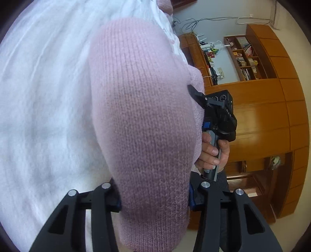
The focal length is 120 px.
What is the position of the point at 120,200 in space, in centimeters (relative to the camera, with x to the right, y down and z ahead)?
(-2.7, 5.2, 7.7)

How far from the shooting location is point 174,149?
0.078 metres

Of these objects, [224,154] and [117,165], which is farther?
[224,154]

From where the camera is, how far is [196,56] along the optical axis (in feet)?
5.269

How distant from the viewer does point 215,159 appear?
242mm

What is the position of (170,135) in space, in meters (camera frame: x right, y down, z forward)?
(0.009, 0.003, 0.076)

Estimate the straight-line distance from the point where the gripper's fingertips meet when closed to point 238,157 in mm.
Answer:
1747

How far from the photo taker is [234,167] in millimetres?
1550

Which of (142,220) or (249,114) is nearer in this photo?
(142,220)

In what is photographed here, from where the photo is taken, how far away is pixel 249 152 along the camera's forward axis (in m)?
1.276

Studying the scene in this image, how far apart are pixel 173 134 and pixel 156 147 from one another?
1.4cm

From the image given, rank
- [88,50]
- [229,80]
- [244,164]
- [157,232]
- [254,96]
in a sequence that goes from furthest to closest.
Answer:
[229,80] → [244,164] → [254,96] → [88,50] → [157,232]

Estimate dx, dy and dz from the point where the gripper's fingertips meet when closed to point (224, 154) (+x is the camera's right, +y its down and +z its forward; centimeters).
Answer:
(17.0, 2.3, 12.5)

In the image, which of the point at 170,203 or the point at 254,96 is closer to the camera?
the point at 170,203

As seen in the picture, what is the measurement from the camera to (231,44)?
1.544m

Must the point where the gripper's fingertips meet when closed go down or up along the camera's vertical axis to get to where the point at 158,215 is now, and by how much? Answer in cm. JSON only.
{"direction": "down", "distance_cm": 3.0}

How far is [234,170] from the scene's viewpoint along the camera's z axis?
5.131 feet

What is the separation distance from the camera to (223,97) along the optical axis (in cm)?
26.0

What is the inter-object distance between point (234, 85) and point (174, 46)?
138.9cm

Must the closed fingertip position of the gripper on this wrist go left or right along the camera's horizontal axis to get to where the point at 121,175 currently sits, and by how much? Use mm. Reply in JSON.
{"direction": "left", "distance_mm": 24}

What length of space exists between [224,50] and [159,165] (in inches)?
113.49

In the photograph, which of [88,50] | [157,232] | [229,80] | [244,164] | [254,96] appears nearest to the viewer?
[157,232]

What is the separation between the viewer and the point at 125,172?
78 millimetres

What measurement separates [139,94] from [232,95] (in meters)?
1.776

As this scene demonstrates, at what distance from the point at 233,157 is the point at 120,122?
179.9 cm

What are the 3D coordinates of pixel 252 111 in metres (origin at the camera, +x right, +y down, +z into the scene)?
(1.337, -0.275, 1.230)
